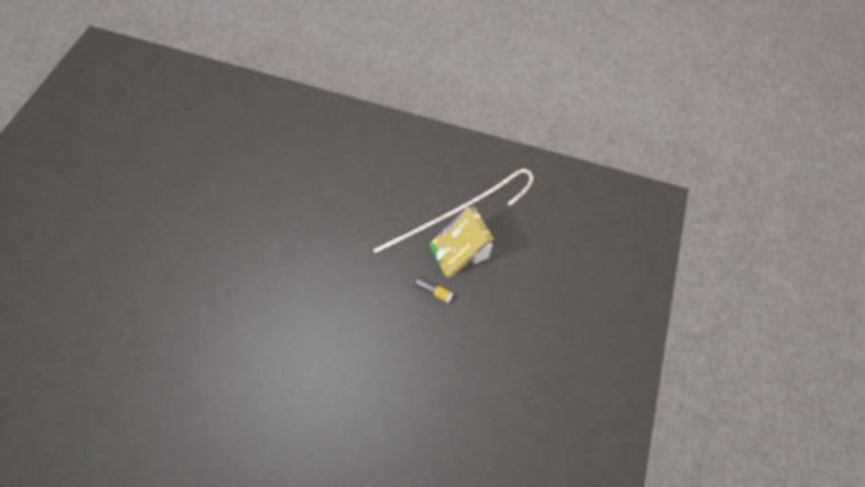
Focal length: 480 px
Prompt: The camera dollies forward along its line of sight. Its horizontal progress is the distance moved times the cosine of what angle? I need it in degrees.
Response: 67°

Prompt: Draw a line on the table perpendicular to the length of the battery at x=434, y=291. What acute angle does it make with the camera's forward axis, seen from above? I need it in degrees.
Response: 28°

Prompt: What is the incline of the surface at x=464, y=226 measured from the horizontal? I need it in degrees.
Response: 51°

